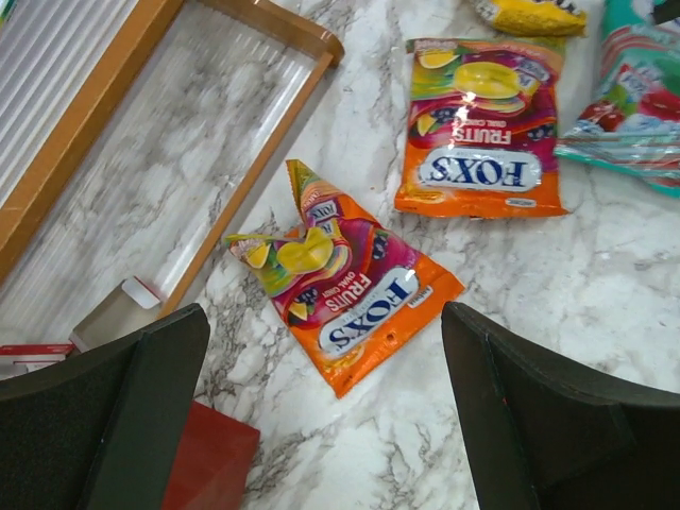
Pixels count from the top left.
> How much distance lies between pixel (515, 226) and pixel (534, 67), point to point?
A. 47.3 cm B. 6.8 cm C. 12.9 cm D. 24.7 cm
C
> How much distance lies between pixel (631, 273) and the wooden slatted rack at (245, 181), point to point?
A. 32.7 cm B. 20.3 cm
A
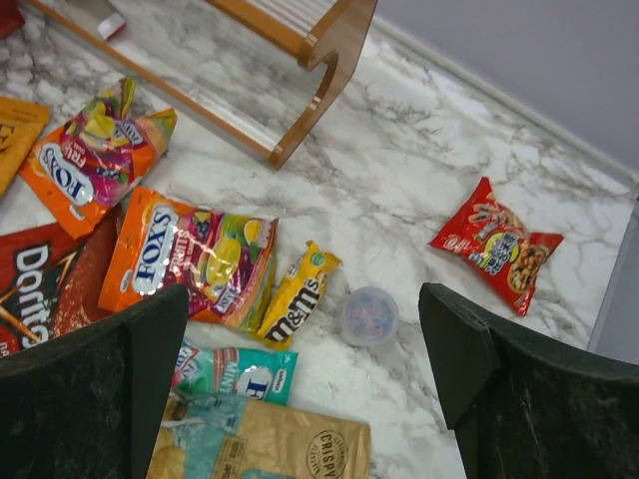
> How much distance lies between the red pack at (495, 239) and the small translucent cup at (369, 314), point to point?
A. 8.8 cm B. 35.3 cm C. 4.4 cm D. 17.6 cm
D
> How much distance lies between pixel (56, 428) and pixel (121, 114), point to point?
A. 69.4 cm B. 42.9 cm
B
